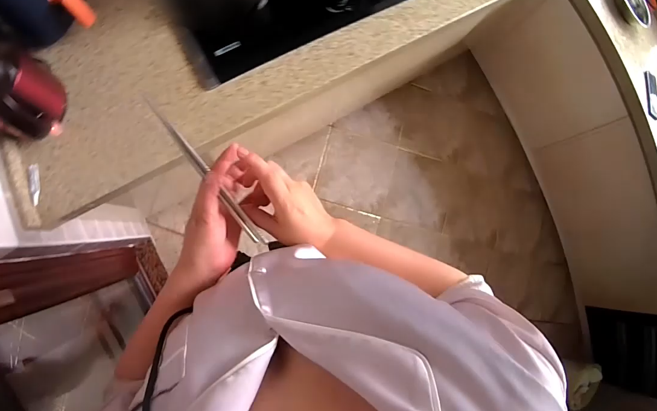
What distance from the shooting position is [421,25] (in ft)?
2.332

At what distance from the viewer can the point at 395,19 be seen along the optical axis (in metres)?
0.697

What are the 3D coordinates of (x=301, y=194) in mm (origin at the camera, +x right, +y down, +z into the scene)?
(-30, -12, 424)

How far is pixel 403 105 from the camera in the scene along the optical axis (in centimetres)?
164.2

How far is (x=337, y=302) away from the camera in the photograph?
290mm

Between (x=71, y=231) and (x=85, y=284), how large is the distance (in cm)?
24.6

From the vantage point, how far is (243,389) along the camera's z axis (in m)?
0.240

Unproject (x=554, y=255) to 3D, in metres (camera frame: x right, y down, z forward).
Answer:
(1.163, 0.302, 1.635)

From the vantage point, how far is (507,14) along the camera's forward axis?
129.4 cm

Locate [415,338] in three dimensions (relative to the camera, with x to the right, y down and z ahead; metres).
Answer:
(0.066, 0.097, 0.254)

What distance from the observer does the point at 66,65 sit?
1.840 ft

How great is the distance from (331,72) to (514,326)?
548 millimetres

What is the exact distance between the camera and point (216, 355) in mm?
267

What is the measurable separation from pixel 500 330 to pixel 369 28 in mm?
610

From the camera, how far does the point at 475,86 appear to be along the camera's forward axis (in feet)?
5.737
